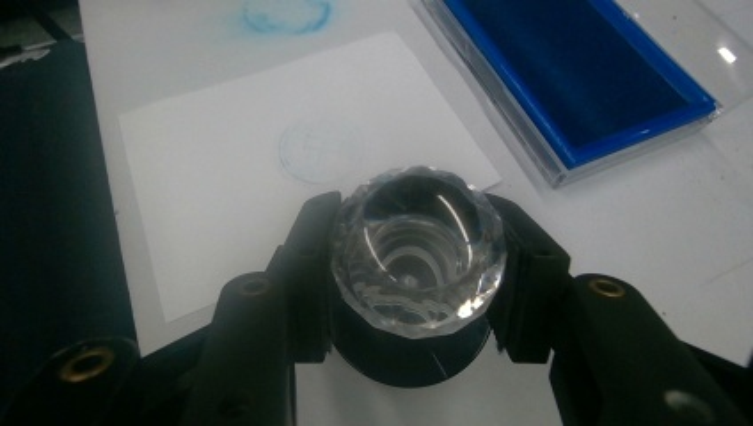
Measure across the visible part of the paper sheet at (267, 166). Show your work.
Physical size ≈ 14.7 cm
Edges: (143, 220), (440, 92)
Size in pixels = √((440 − 143)² + (220 − 92)²) = 323 px
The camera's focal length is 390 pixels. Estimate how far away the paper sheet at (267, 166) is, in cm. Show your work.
Depth = focal length × physical size / size in pixels = 390 × 14.7 / 323 = 17.7 cm
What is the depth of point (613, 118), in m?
0.172
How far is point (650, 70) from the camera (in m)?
0.186
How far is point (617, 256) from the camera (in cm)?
15.9
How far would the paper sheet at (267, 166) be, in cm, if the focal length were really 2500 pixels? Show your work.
Depth = focal length × physical size / size in pixels = 2500 × 14.7 / 323 = 113.8 cm
